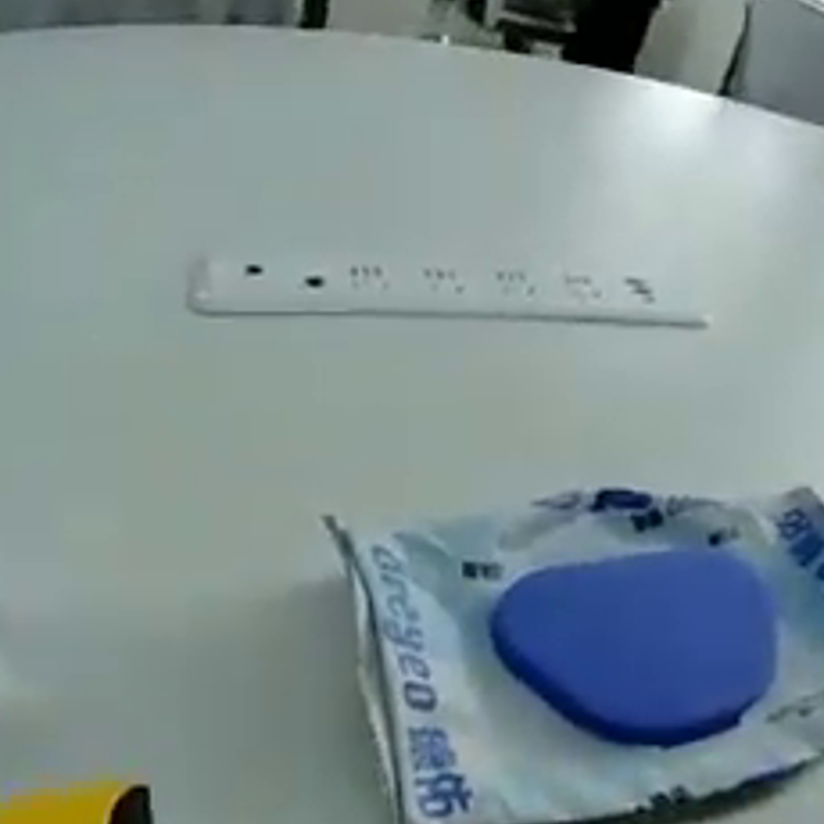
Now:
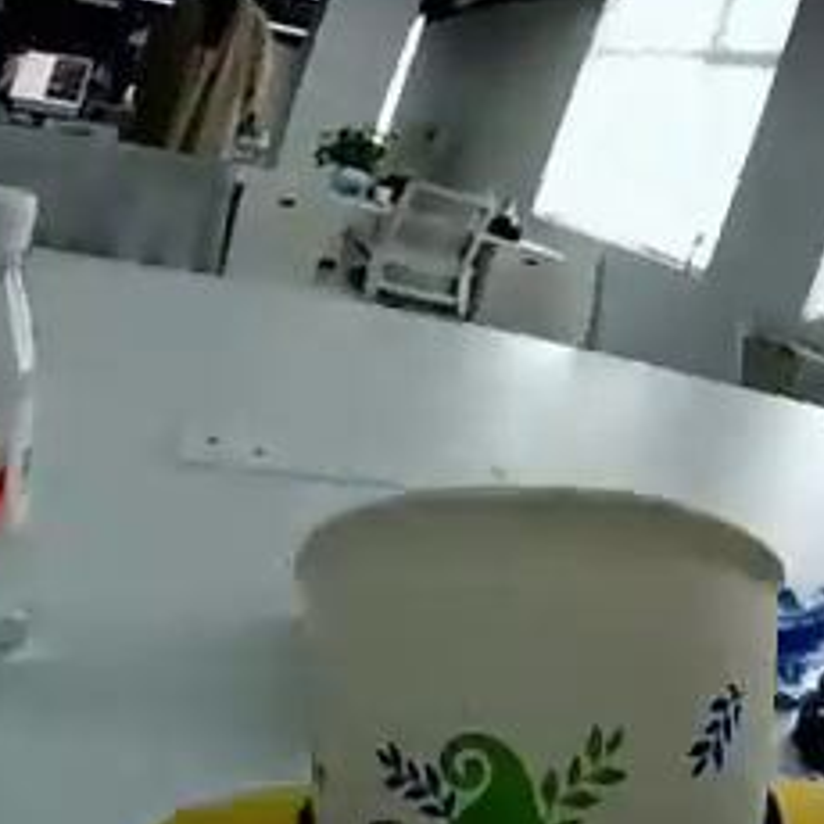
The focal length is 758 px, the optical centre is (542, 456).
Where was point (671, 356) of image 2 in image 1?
[820, 109]
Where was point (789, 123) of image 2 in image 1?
out of view
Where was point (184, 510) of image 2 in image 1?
[202, 396]
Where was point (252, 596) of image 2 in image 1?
[286, 545]
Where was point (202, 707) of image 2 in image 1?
[206, 767]
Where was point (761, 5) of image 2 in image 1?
out of view
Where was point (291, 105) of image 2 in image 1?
out of view
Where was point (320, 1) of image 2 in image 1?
out of view
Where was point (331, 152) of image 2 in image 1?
out of view
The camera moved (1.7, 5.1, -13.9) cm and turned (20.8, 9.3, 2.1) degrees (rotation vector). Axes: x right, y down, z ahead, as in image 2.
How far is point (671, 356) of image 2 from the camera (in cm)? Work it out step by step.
Match in image 1: (820, 109)
Lens distortion: too large to triangulate
Depth ≈ 166.6 cm
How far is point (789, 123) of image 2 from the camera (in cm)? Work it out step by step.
Match in image 1: out of view, so can't triangulate
Depth ≈ 299.8 cm
